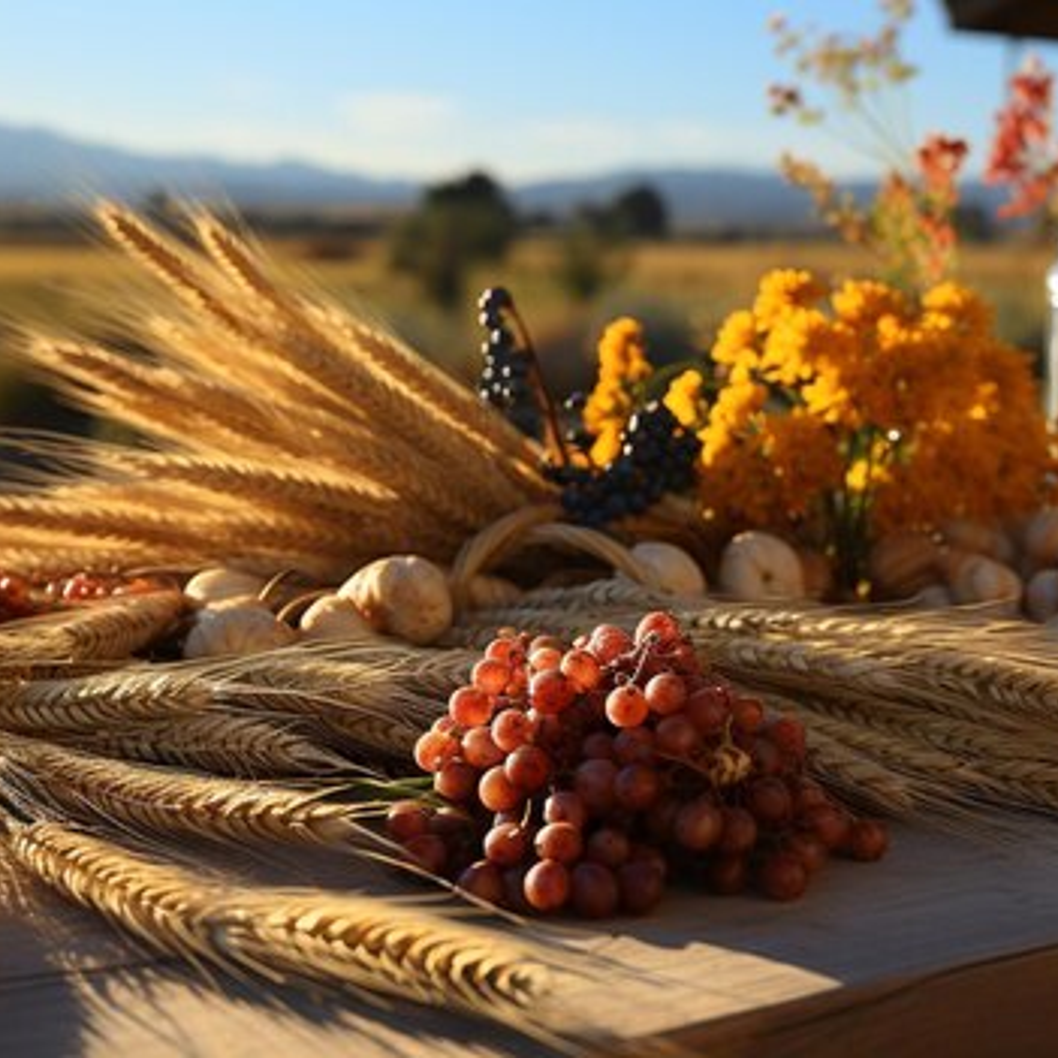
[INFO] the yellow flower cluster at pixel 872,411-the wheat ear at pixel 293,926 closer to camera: the wheat ear
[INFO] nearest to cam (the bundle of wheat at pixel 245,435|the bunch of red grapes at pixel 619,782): the bunch of red grapes
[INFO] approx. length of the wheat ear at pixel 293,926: 0.15 m
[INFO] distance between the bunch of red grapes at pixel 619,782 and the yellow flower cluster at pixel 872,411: 0.29 m
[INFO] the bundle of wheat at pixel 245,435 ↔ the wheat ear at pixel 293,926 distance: 0.34 m
